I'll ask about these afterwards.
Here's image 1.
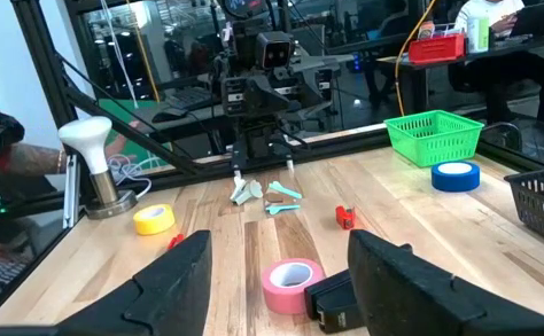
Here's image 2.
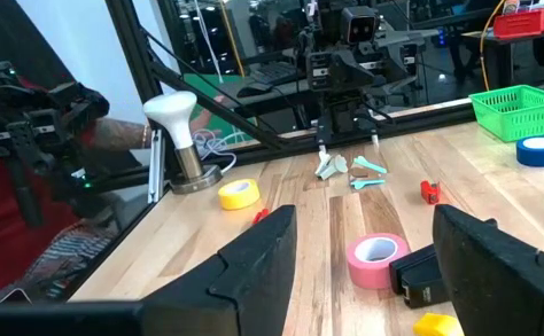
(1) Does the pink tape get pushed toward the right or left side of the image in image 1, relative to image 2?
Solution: left
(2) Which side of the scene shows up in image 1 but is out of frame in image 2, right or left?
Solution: right
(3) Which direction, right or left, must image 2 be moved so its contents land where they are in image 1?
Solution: left
